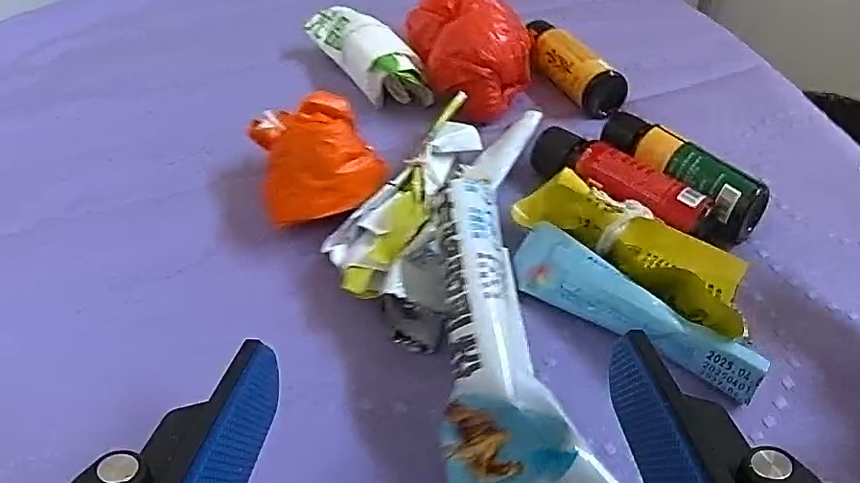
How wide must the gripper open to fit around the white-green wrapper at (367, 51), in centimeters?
2.8 centimeters

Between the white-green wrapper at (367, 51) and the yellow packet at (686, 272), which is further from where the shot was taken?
the white-green wrapper

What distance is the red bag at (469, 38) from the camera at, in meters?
0.233 meters

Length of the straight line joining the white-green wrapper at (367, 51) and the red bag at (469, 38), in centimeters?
4.7 centimeters

